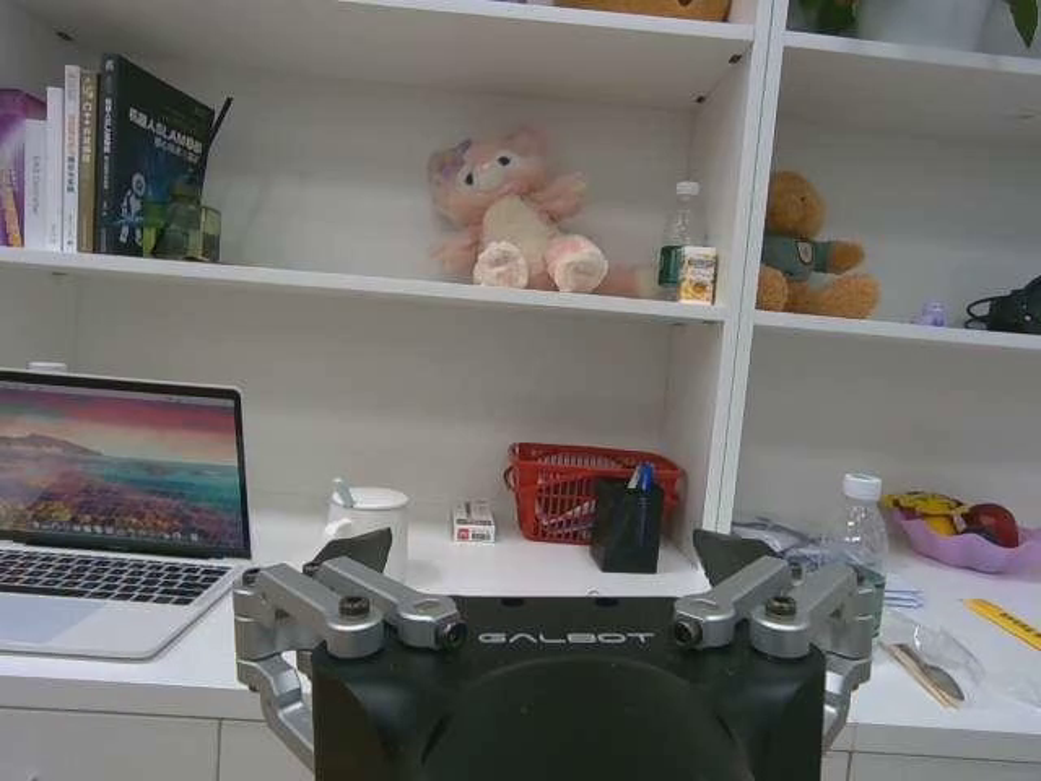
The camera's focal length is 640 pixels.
Q: How wide do my fingers need to spread to hold the black pen holder at (627, 524)?
A: 85 mm
Q: Ranking the laptop at (124, 516) and the black pen holder at (627, 524) by distance from the camera, which comes out farther?
A: the black pen holder
Q: How far is the white mug at (360, 511) from me, looking through this camera?
A: 666 mm
